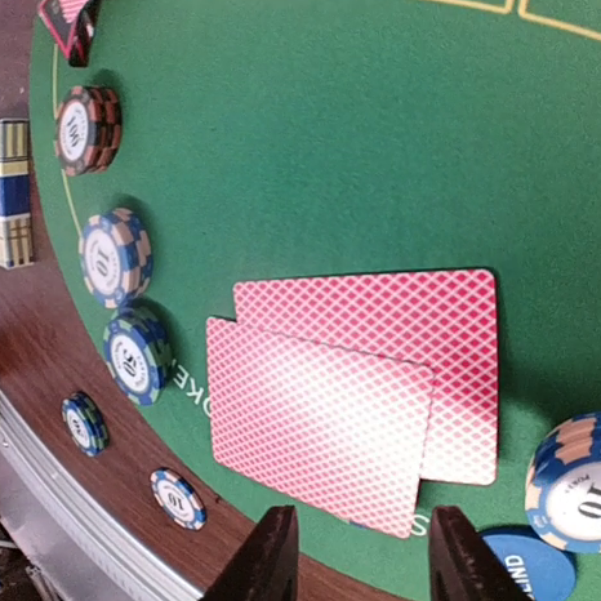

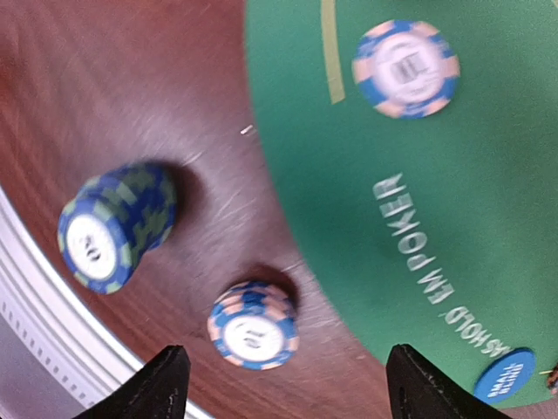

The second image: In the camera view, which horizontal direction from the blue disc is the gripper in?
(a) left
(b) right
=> (a) left
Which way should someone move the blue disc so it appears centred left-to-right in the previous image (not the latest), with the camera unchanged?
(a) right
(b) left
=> (b) left
